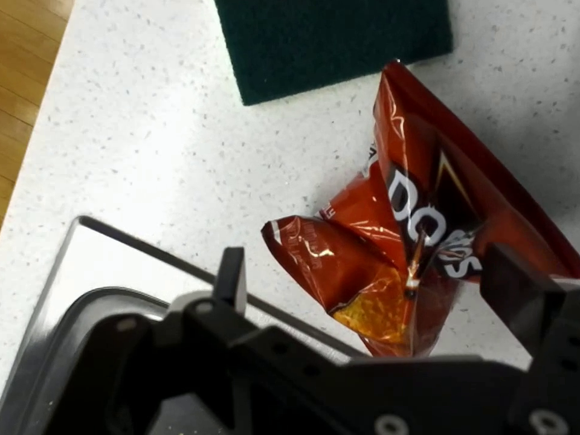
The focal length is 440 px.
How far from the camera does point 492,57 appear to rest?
0.234 metres

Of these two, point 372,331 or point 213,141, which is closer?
point 372,331

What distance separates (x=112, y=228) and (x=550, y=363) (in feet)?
0.835

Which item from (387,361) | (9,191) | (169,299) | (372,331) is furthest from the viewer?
(9,191)

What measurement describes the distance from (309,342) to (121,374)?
212 mm

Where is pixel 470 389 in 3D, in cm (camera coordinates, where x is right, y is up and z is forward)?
(3.6, -3.4, 8.9)

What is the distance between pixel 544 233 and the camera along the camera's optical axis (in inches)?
7.92

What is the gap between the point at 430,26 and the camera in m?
0.217

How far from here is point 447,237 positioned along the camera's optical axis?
0.182 m

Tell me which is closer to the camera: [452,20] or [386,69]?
[386,69]

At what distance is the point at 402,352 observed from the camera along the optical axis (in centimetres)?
21.6

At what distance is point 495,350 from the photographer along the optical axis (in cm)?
28.3

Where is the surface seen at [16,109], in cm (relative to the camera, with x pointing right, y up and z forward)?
(-71.9, 28.3, 115.0)

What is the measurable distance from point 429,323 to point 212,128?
0.522 feet

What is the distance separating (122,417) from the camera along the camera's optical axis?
81mm

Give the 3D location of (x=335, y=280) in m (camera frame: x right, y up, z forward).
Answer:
(0.022, -0.032, 0.222)

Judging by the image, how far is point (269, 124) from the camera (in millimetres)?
253

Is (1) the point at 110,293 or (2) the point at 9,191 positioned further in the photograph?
(2) the point at 9,191

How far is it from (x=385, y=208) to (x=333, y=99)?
0.074m

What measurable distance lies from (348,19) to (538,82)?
10.6cm

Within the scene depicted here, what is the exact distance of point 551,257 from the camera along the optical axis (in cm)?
20.4

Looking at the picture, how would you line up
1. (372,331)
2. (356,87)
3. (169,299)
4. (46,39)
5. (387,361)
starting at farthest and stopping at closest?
1. (46,39)
2. (169,299)
3. (356,87)
4. (372,331)
5. (387,361)
